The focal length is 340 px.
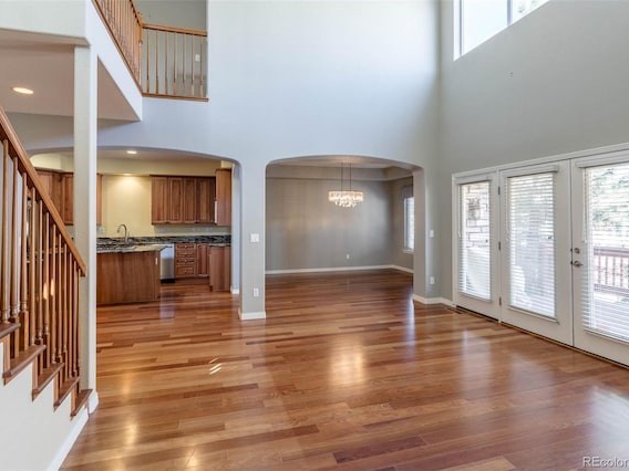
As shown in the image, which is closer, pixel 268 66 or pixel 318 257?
pixel 268 66

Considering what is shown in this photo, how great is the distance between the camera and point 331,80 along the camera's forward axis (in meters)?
5.09

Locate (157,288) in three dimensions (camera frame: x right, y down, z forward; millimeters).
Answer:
(-2684, 900, 5688)

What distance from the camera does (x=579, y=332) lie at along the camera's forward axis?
3643 mm

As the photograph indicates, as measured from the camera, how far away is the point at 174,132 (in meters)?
4.40

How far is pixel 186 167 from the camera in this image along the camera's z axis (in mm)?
7675

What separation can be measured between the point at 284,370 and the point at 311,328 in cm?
124

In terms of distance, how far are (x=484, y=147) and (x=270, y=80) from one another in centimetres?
312

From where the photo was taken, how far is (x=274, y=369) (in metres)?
3.10

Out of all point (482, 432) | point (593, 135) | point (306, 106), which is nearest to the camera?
point (482, 432)

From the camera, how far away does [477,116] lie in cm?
487

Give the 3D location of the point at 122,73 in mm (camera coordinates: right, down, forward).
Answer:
(-1915, -1613, 3296)

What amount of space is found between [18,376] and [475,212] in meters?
5.14

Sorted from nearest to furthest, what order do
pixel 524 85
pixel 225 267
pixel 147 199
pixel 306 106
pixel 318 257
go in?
1. pixel 524 85
2. pixel 306 106
3. pixel 225 267
4. pixel 147 199
5. pixel 318 257

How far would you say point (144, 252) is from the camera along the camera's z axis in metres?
5.51

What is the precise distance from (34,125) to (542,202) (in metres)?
6.16

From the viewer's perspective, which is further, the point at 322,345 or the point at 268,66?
the point at 268,66

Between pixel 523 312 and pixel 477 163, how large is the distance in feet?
6.78

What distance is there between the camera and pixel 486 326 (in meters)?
4.46

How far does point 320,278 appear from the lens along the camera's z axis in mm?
8123

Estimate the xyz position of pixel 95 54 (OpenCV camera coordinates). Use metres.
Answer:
(-1.63, -1.35, 2.46)

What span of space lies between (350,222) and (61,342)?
25.8 ft

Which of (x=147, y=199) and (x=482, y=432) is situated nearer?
(x=482, y=432)
